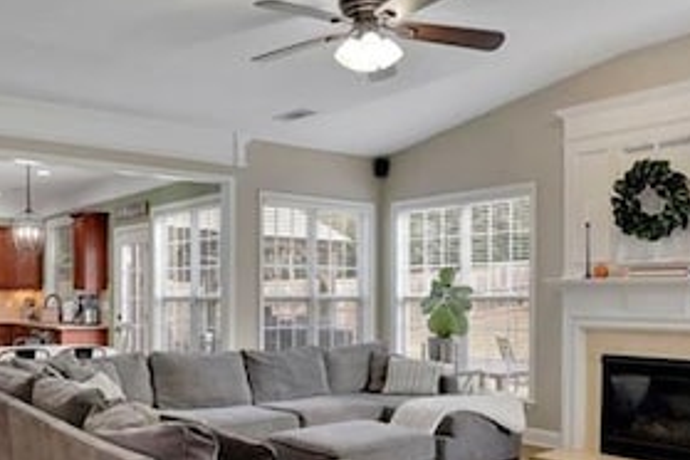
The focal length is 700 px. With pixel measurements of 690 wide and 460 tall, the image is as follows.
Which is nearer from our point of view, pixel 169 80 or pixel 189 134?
pixel 169 80

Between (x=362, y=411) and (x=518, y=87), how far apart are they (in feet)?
10.0

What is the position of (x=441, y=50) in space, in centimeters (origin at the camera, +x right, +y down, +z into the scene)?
(61, -117, 503)

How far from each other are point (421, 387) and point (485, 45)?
3.07 m

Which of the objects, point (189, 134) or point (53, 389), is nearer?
point (53, 389)

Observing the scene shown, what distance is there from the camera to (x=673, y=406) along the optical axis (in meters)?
5.43

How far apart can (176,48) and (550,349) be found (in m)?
3.93

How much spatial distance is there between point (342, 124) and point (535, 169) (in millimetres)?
1764

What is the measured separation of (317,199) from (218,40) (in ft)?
9.72

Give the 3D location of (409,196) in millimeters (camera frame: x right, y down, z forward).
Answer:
(623, -302, 7521)

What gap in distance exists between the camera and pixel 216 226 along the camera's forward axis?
7.50 m

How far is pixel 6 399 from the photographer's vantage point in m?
3.53

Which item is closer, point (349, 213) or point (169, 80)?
point (169, 80)

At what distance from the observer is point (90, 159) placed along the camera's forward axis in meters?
5.66

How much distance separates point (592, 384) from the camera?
229 inches

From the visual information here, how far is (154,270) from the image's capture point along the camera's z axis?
8013 mm

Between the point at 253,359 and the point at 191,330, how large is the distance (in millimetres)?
2096

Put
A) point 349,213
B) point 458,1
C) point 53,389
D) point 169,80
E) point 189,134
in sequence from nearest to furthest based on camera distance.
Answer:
point 53,389 < point 458,1 < point 169,80 < point 189,134 < point 349,213

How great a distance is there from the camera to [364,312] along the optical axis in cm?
769

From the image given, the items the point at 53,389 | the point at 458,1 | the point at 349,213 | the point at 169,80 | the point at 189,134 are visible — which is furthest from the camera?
the point at 349,213

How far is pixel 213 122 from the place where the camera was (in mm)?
6355

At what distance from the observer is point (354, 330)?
7.68m

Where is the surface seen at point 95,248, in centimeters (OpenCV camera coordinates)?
(-329, 26, 896)
